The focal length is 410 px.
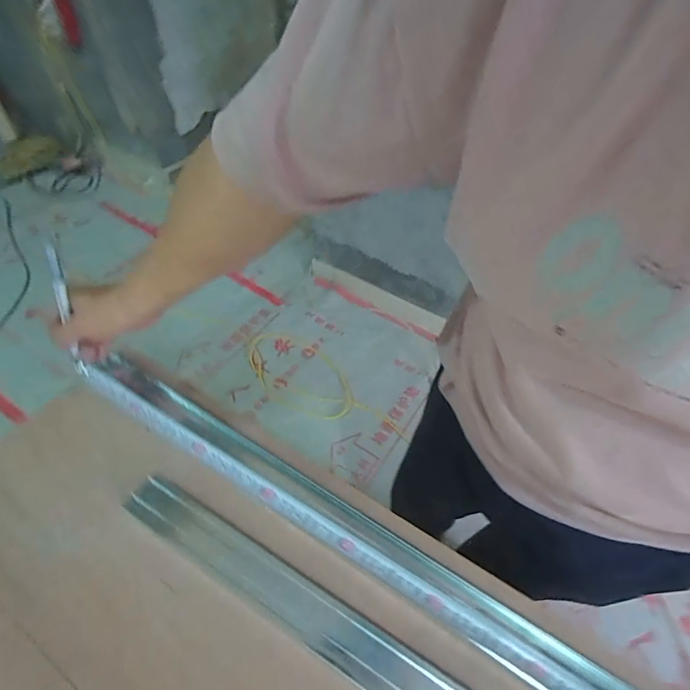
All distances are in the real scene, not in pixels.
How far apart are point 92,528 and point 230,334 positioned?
3.697 ft

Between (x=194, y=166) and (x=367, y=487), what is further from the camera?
(x=367, y=487)

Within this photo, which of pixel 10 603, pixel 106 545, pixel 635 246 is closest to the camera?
pixel 635 246

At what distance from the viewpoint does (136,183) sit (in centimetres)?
200.1

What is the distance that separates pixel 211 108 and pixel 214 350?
1.38 meters

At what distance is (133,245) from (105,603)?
1.76 meters

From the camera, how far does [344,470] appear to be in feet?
4.05

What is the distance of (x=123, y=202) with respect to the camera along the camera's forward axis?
6.441 feet

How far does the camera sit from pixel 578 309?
219 millimetres

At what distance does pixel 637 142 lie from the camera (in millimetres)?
174

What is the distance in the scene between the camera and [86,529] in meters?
0.46

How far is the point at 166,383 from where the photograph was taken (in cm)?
53.7

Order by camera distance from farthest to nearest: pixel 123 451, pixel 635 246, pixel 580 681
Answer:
pixel 123 451, pixel 580 681, pixel 635 246

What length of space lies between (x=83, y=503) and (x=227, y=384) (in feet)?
3.10

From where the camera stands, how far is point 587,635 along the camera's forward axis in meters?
1.06

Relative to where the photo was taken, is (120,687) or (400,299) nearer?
(120,687)

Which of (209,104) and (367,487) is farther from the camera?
(209,104)

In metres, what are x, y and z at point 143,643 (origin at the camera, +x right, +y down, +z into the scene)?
(-0.206, 0.306, 0.382)

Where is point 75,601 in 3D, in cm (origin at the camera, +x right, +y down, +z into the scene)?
(-28.3, 27.0, 39.7)

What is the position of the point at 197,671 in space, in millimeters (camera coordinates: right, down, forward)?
(-149, 331, 375)

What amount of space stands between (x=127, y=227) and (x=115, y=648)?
1.88m

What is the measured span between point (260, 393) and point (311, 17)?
4.052 feet

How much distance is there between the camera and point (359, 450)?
1295 millimetres
